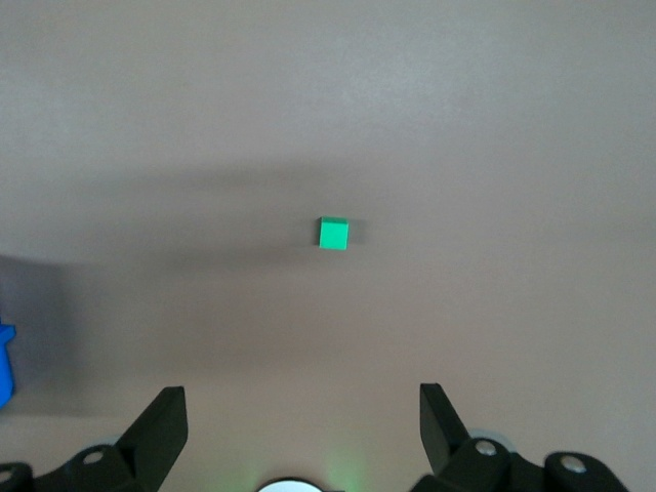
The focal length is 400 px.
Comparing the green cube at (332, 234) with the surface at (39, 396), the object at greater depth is the surface at (39, 396).
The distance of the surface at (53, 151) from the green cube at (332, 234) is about 0.383 metres.
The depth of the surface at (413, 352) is 0.609 metres.
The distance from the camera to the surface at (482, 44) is 0.478 metres.
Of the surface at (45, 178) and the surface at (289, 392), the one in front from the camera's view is the surface at (45, 178).
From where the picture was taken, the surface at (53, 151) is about 0.517 metres away.
